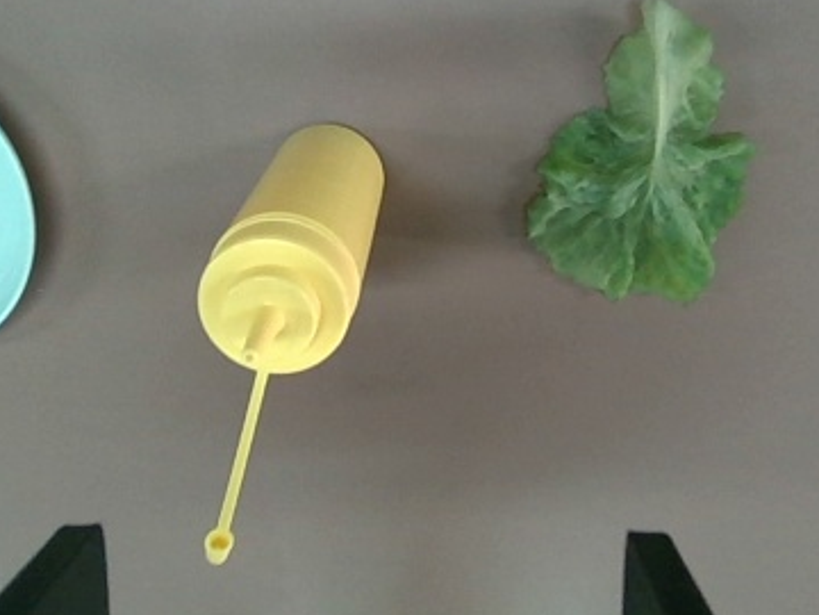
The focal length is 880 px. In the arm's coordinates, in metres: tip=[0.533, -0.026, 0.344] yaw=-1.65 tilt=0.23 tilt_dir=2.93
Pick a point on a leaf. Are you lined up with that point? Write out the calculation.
Leaf: at (638, 199)
Spot straight below the gripper: (426, 126)
Offset right in the image ≈ 0.117 m
Offset up in the image ≈ -0.037 m
Image right, in the arm's axes = (cos(yaw), sin(yaw)) = (cos(-1.65), sin(-1.65)) = (-0.079, -0.997)
Image up, in the arm's axes = (-sin(yaw), cos(yaw)) = (0.997, -0.079)
Move = offset right × image right + offset up × image up = 0.117 × (-0.079, -0.997) + (-0.037) × (0.997, -0.079) = (-0.046, -0.114) m
Target = tip + move = (0.533, -0.026) + (-0.046, -0.114) = (0.487, -0.140) m
Distance to move = √((-0.046)² + (-0.114)²) = 0.123 m
Lined up (within 0.02 m)? 0.123 ≥ 0.02, so no
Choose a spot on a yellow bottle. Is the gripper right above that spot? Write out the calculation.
Yellow bottle: at (283, 274)
Spot straight below the gripper: (426, 126)
Offset right in the image ≈ -0.051 m
Offset up in the image ≈ -0.019 m
Image right, in the arm's axes = (cos(yaw), sin(yaw)) = (cos(-1.65), sin(-1.65)) = (-0.079, -0.997)
Image up, in the arm's axes = (-sin(yaw), cos(yaw)) = (0.997, -0.079)
Move = offset right × image right + offset up × image up = -0.051 × (-0.079, -0.997) + (-0.019) × (0.997, -0.079) = (-0.015, 0.052) m
Target = tip + move = (0.533, -0.026) + (-0.015, 0.052) = (0.518, 0.026) m
Distance to move = √((-0.015)² + 0.052²) = 0.054 m
Lined up (within 0.02 m)? 0.054 ≥ 0.02, so no
